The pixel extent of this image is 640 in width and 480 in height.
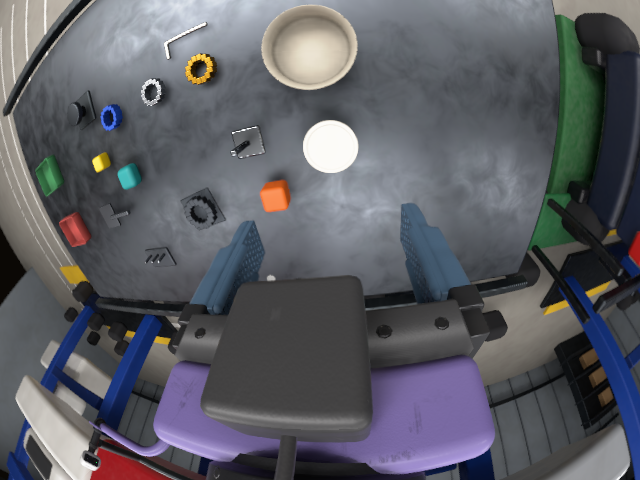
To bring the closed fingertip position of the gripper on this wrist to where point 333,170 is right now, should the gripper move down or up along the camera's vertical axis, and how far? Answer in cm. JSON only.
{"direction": "up", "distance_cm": 9.7}

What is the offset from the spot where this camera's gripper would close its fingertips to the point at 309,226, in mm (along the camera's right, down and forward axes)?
(-26, -19, 315)

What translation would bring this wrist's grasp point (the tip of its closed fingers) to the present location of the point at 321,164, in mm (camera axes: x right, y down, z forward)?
(-3, -106, 192)

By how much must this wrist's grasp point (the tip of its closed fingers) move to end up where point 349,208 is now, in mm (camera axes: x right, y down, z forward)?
(49, -52, 287)

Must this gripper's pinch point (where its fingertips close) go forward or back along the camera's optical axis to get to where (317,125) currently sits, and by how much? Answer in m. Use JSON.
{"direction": "forward", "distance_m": 0.156}

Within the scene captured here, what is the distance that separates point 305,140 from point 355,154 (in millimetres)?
76

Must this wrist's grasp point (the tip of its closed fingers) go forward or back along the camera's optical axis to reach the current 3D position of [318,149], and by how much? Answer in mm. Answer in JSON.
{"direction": "forward", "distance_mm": 178}

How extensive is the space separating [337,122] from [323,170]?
0.250 ft

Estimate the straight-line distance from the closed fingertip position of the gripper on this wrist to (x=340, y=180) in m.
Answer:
0.275

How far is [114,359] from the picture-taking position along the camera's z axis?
4.002 metres

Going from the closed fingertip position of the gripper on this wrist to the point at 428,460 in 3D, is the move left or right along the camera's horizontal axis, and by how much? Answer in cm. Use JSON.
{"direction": "right", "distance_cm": 1.8}

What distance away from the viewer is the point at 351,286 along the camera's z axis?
5.3 centimetres

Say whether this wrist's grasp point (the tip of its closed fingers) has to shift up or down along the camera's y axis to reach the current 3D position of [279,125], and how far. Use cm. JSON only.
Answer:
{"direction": "up", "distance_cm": 18.0}

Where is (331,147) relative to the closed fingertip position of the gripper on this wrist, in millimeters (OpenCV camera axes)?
(11, -127, 176)

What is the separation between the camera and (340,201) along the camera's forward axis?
0.438m

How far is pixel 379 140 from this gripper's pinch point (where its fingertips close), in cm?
27.7

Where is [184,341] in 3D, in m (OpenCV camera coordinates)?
(-0.047, 0.035, 0.070)

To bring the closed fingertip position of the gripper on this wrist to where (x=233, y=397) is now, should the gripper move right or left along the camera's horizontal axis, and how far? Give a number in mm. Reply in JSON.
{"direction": "left", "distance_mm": 21}

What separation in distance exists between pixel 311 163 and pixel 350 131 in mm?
75

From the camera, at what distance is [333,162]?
347mm
